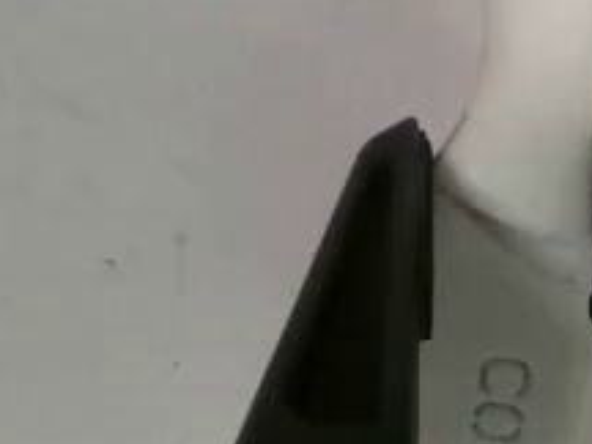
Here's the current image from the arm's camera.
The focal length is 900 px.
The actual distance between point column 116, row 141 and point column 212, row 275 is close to 1.1 inches.
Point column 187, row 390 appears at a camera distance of 6.3 inches.
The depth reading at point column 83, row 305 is 6.4 inches.
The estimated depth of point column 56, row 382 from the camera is 6.5 inches.
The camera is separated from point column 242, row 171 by 6.1 inches.
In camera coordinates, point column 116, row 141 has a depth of 6.2 inches.
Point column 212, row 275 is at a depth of 6.2 inches.
